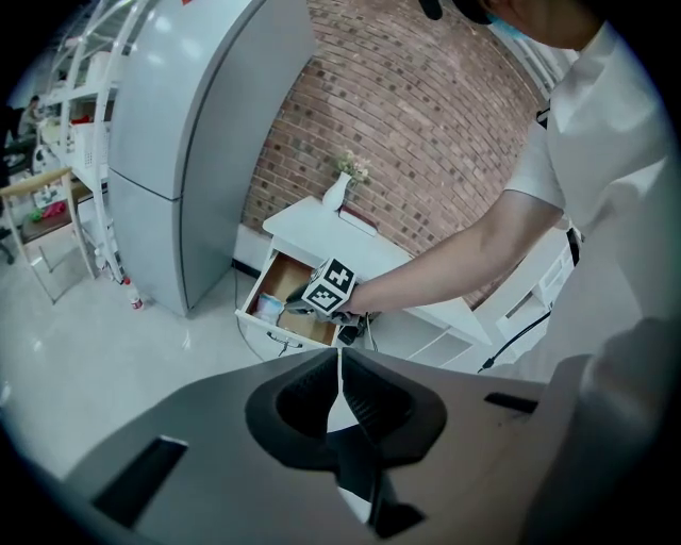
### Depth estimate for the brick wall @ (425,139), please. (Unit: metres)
~0.802 m

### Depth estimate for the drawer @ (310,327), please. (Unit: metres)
~0.618 m

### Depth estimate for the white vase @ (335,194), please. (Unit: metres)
~0.919 m

